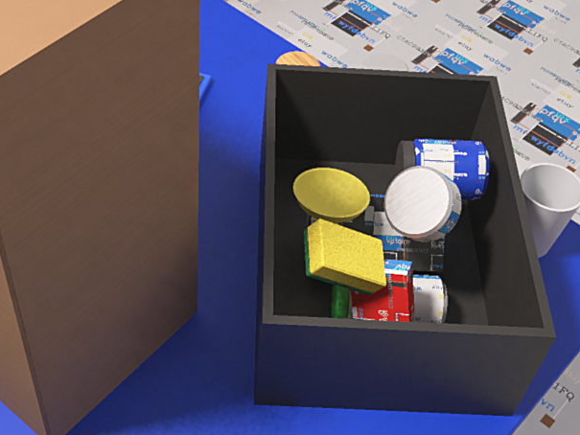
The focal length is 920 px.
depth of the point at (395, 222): 1.06 m.
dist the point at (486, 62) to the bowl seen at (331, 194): 1.63 m.
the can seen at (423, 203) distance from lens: 1.05 m.
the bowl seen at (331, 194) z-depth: 1.13 m.
